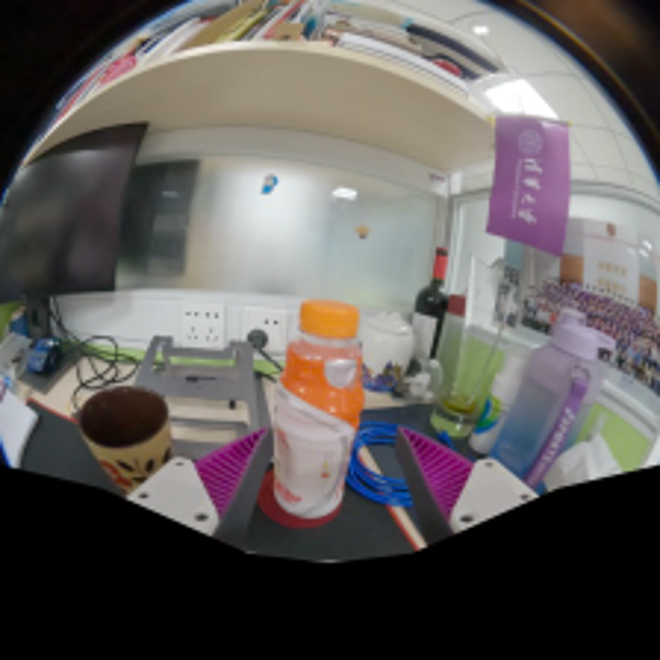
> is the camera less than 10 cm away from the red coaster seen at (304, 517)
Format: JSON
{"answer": false}
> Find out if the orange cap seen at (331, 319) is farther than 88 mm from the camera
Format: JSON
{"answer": true}
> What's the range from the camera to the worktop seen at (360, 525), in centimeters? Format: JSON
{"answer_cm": 18.8}
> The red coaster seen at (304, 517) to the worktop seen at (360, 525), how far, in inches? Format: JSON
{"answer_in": 2.1}
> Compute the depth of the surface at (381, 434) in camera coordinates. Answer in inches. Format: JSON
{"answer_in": 13.1}
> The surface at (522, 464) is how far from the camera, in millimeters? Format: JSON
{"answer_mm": 189}
